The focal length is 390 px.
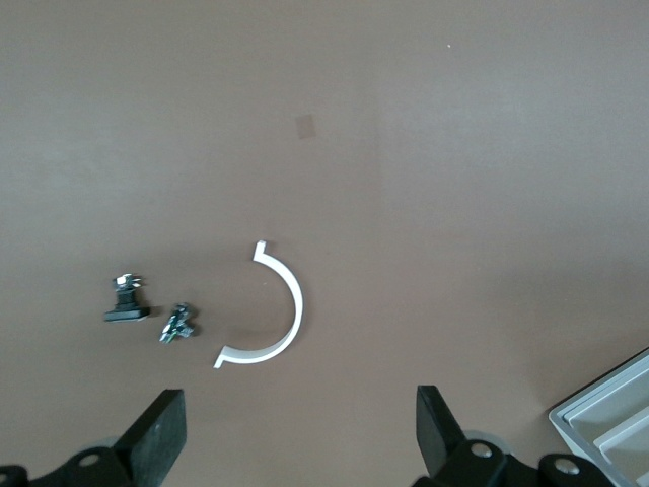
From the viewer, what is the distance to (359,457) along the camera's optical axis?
0.61 m

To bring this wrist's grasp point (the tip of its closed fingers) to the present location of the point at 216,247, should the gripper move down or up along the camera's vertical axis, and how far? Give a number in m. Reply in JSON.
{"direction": "up", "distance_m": 0.063}

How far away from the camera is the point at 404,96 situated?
519 mm

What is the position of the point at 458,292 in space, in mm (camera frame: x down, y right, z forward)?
(65, 190, 567)

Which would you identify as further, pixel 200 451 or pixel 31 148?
pixel 200 451

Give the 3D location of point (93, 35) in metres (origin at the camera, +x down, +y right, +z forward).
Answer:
(-0.274, -0.301, 0.502)

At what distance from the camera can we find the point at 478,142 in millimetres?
531

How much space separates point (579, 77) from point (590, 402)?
0.46 m

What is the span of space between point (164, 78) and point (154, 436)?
505 mm

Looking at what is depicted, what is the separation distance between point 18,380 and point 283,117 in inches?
21.69

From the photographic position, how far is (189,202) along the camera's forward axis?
0.54m

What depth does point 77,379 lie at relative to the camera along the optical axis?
22.95 inches

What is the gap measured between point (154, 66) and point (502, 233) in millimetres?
522

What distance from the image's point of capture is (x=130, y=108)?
51.8cm

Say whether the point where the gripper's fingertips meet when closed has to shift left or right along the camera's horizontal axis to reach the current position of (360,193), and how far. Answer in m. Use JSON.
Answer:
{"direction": "right", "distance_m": 0.055}

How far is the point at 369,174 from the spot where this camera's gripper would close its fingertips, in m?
0.41

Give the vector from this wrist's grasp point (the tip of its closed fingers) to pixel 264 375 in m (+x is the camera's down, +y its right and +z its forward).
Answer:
(0.129, -0.084, 0.421)

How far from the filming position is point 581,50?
0.51m

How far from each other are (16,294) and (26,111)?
0.26 meters

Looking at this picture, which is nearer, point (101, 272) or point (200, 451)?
point (101, 272)

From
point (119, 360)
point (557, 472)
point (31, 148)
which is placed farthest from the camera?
point (119, 360)

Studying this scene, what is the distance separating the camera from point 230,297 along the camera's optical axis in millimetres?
565

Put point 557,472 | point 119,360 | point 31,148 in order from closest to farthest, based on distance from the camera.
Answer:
point 557,472
point 31,148
point 119,360

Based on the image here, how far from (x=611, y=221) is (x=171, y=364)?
0.67 m

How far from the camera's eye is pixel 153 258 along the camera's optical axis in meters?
0.55

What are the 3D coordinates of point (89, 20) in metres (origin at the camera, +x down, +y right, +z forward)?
(-0.291, -0.304, 0.499)
